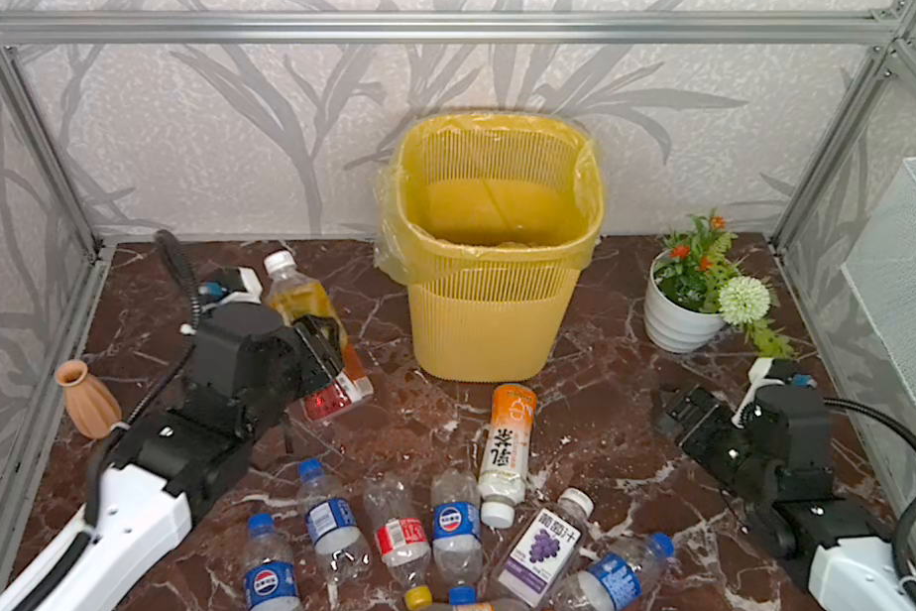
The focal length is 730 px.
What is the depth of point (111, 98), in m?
1.06
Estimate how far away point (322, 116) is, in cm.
109.6
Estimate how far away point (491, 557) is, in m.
0.89
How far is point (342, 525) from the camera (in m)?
0.86
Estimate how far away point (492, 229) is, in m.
1.08
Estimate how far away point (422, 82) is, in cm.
105.0
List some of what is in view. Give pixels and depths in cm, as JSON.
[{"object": "white pot with flowers", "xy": [695, 290], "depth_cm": 105.2}, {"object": "small peach ribbed vase", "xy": [94, 410], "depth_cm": 94.3}]
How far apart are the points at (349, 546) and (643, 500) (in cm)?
38.2
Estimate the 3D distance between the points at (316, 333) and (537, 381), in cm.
46.0
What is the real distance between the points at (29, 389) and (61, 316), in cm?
14.0
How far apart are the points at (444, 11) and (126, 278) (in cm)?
65.2
